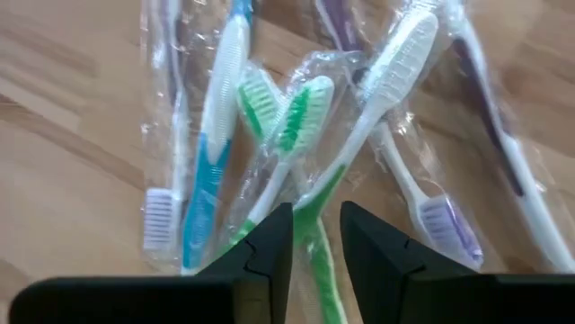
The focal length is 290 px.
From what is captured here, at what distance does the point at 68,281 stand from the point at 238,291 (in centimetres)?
2.0

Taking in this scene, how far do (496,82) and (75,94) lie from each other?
18.9 centimetres

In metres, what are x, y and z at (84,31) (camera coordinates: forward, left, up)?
(0.140, 0.101, 0.064)

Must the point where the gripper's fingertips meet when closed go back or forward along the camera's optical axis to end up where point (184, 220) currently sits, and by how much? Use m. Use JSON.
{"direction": "forward", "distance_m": 0.025}

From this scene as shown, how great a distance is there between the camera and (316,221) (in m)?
0.118

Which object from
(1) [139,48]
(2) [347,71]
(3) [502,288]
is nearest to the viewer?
(3) [502,288]

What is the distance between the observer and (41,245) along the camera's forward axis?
16.5 cm

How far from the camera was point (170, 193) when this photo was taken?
13.8 cm

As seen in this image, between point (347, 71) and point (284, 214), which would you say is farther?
point (347, 71)

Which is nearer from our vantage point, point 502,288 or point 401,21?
point 502,288

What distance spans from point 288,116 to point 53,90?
0.129m

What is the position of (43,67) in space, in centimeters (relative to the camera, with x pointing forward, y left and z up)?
(14.8, 12.8, 4.8)

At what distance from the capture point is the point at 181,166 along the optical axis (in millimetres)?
137

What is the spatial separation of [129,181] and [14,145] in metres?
0.075

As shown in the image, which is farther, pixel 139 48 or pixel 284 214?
pixel 139 48

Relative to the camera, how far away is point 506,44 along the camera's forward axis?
0.340 ft

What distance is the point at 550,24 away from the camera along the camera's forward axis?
100 mm

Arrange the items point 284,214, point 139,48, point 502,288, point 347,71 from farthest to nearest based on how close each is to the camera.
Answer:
point 139,48 → point 347,71 → point 284,214 → point 502,288

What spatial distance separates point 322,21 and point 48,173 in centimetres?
16.3

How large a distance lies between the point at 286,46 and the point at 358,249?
0.085 metres

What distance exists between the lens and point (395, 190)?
0.390ft

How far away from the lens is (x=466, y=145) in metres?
0.111

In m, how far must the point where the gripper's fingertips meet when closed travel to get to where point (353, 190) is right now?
0.021

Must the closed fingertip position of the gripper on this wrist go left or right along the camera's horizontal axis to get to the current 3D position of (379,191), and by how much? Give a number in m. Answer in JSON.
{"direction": "right", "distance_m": 0.025}

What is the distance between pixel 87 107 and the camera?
0.146m

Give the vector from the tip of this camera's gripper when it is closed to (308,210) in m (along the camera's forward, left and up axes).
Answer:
(0.006, 0.004, 0.000)

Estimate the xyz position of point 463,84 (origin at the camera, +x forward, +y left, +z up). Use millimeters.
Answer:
(108, -64, 29)
